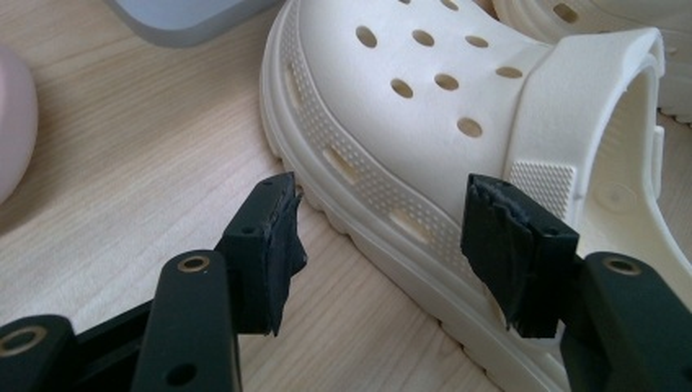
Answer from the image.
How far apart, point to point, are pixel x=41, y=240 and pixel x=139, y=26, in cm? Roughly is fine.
10 centimetres.
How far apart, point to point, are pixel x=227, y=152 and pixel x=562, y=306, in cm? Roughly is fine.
14 centimetres.
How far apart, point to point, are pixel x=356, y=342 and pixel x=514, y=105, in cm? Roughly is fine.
11 centimetres.
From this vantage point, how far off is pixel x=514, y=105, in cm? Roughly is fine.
11 centimetres.
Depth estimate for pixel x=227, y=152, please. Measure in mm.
165 millimetres.
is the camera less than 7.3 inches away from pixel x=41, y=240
Yes.
